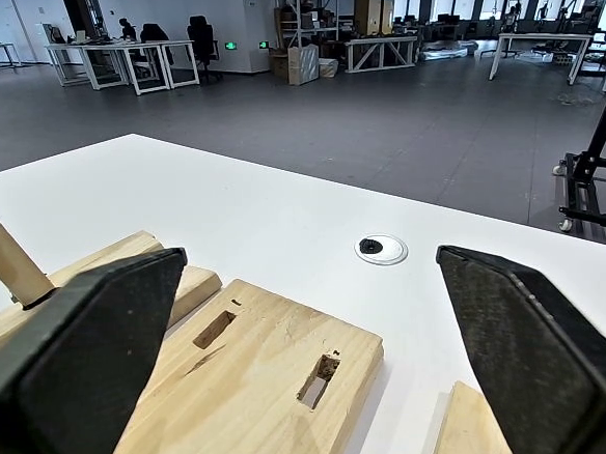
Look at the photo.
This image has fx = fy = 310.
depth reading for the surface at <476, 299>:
78 millimetres
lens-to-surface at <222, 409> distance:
188 millimetres
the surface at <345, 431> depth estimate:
183 millimetres
